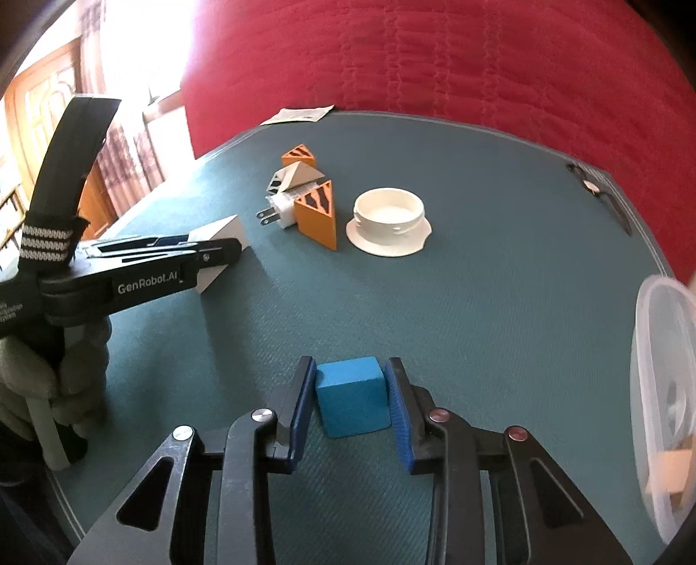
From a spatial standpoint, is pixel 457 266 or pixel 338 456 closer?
pixel 338 456

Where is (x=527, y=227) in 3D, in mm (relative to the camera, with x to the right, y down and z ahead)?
(164, -61, 199)

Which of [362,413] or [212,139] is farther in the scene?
[212,139]

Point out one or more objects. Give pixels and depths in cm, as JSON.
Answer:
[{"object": "blue cube", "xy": [351, 402], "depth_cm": 10.8}]

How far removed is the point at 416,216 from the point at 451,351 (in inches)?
3.72

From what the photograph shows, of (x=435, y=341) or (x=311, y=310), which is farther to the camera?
(x=311, y=310)

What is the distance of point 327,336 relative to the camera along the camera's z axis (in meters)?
0.146

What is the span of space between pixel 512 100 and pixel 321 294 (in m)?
0.536

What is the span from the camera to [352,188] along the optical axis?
251 millimetres

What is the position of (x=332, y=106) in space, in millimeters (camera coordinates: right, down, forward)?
(-33, -430, 503)

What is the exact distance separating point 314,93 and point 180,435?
67.5cm

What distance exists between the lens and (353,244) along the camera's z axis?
7.63 inches

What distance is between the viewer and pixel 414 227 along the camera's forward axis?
17.8cm

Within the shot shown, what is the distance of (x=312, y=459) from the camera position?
0.340 ft

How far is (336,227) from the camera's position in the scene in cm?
20.9

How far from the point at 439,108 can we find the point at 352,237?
44.8cm

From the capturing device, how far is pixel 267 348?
143 mm

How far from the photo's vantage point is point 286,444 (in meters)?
0.067
